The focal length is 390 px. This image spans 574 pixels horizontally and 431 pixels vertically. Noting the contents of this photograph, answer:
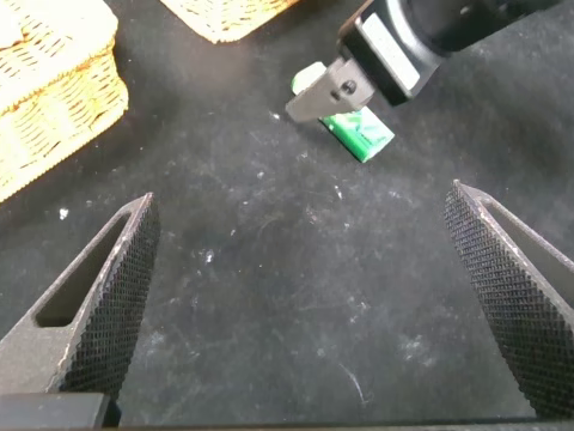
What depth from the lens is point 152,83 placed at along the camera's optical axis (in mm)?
278

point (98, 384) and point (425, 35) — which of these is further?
point (425, 35)

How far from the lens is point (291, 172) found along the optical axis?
0.273 m

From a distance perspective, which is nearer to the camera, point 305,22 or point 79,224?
point 79,224

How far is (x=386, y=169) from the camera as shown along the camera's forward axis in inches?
11.45

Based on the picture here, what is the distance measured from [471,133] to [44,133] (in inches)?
12.25

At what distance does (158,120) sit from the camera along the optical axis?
26.7 centimetres

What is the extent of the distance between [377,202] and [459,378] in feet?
0.400

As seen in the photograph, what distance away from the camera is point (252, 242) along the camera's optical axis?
0.247 meters

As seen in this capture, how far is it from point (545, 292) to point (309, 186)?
199mm

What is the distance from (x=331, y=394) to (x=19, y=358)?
184mm

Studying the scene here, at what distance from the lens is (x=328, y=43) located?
13.00 inches

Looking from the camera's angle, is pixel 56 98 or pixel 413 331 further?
pixel 413 331

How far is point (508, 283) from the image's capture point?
90mm

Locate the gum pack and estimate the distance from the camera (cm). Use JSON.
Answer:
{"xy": [360, 132], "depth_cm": 27.7}

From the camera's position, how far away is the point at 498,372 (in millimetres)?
243

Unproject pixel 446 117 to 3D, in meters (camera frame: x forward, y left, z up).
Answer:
(0.324, -0.132, 0.081)

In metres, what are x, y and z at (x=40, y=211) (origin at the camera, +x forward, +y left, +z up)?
(0.225, 0.149, 0.003)
